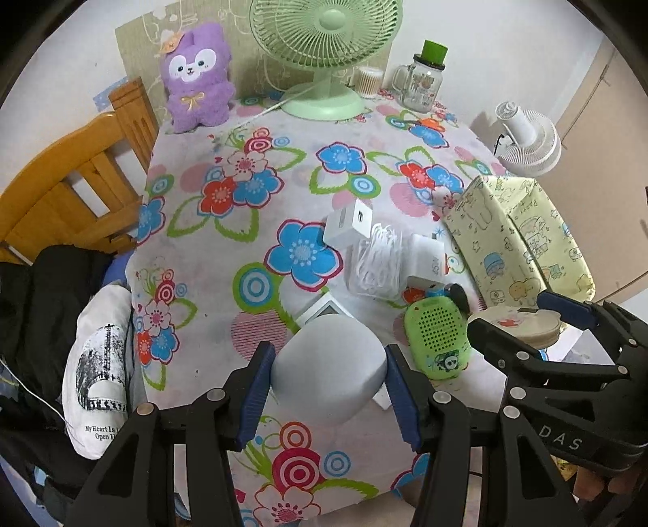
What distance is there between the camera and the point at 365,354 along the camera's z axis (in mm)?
104

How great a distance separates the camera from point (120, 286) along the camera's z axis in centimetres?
41.8

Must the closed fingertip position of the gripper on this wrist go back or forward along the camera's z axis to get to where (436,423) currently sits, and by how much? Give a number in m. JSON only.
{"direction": "back", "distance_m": 0.065}

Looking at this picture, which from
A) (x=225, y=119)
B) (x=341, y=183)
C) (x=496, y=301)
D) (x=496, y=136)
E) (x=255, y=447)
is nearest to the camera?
(x=255, y=447)

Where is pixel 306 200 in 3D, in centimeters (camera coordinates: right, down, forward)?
(-2.6, -10.8, 31.2)

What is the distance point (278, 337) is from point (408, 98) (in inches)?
22.05

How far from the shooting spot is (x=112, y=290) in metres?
0.394

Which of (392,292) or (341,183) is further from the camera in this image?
(341,183)

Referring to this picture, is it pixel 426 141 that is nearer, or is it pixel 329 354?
pixel 329 354

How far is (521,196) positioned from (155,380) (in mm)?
543

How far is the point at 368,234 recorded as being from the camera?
247 millimetres

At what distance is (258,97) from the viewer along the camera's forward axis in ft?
1.397

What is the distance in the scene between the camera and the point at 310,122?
0.390 metres

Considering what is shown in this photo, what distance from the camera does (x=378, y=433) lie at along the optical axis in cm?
21.1

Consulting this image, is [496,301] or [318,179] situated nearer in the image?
[496,301]

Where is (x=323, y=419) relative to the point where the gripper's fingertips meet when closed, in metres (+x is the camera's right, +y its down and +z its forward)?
(-0.001, 0.028, -0.027)

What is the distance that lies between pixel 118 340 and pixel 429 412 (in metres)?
0.509

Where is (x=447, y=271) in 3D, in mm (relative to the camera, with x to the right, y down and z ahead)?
(153, -15, 289)

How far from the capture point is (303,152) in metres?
0.351

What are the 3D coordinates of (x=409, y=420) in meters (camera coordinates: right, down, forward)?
(0.028, 0.047, 0.073)

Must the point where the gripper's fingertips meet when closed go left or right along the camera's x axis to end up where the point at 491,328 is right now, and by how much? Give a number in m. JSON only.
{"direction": "right", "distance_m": 0.092}

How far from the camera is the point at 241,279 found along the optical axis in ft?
0.858

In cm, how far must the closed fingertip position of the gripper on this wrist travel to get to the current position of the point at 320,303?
11.1

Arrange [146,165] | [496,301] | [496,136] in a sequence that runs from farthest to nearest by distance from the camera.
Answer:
1. [496,136]
2. [146,165]
3. [496,301]

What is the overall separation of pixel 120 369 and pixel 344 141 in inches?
22.41

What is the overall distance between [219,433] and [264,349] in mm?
53

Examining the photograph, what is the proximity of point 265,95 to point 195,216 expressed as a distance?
0.364 meters
